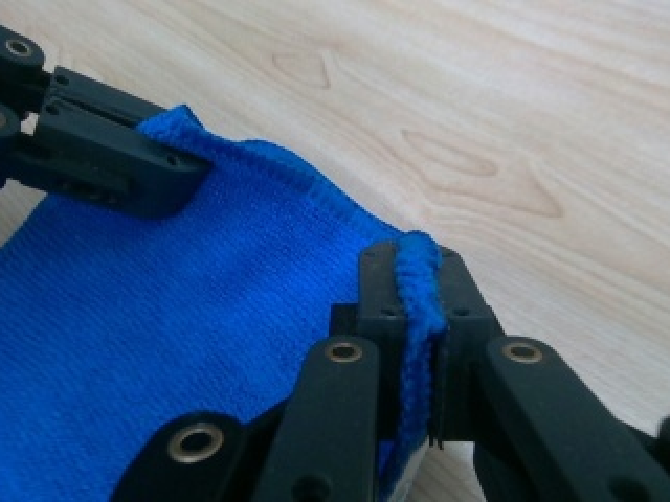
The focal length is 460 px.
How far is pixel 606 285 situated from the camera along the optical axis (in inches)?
5.00

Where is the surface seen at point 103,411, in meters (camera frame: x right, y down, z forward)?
(-0.053, 0.037, 0.108)

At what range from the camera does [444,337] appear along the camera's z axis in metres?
0.074

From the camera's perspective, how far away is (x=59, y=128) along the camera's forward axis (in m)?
0.102

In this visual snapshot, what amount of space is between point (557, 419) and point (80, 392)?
10.9cm

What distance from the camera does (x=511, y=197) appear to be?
0.475ft

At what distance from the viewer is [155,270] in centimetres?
11.8

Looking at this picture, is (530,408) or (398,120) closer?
(530,408)

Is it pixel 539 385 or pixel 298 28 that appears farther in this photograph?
pixel 298 28

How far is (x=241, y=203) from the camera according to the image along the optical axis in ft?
0.378

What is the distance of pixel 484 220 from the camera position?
142 mm

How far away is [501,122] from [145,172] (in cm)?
11.7

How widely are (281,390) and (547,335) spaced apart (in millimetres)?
75

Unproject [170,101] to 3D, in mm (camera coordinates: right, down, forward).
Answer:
(-66, -61, 189)

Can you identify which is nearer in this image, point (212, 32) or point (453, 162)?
point (453, 162)

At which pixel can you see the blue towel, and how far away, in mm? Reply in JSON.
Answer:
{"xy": [132, 335], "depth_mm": 115}

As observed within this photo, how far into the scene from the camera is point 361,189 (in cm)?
15.5

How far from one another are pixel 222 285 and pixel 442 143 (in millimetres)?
92
